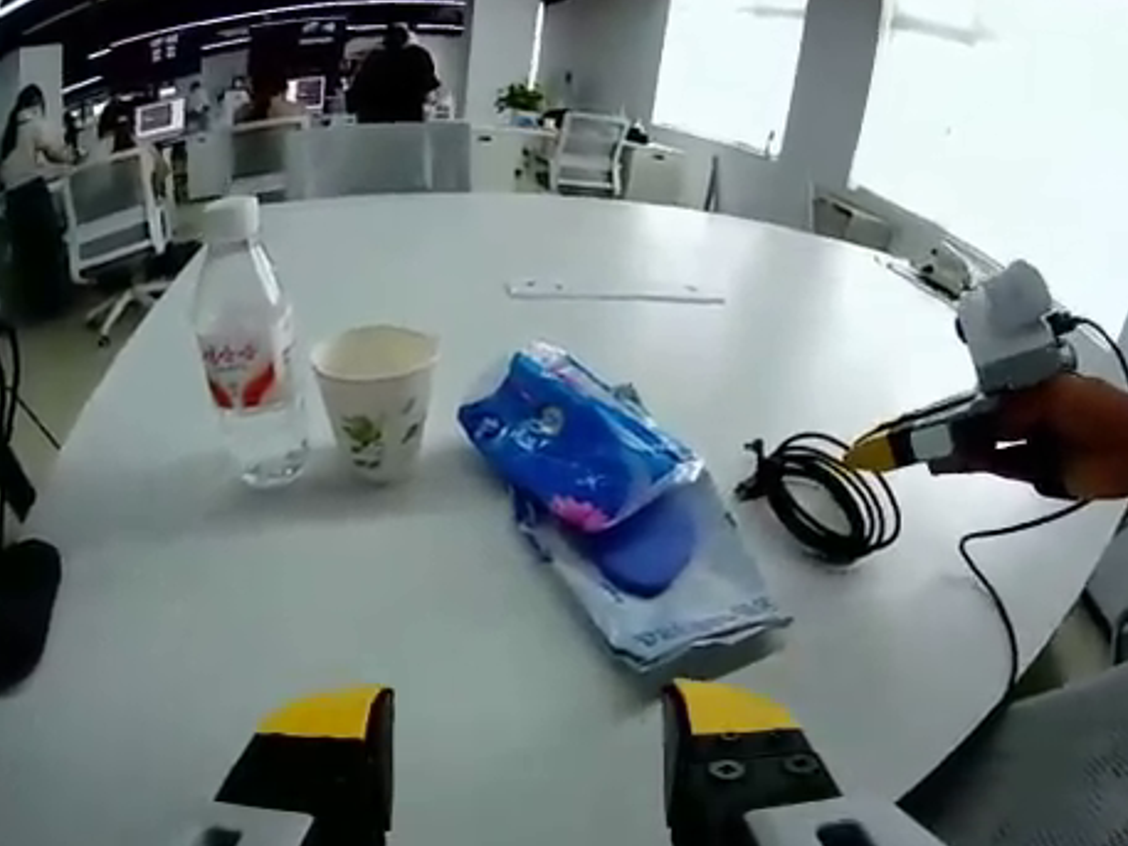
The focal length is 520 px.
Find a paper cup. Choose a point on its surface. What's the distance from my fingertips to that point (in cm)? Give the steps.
Where the fingertips would meet: at (519, 661), depth: about 12.4 cm
Paper cup: at (361, 393), depth: about 26.9 cm
Forward = object depth - fingertip depth = 26.9 - 12.4 = 14.5 cm
Right of the fingertips: about -8.8 cm
Down from the fingertips: about -8.7 cm
Total distance = sqrt(forward^2 + right^2 + down^2) = sqrt(14.5^2 + (-8.8)^2 + (-8.7)^2) = 19.1 cm
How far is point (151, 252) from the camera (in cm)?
181.5
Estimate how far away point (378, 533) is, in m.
0.286
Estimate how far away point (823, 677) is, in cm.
23.5
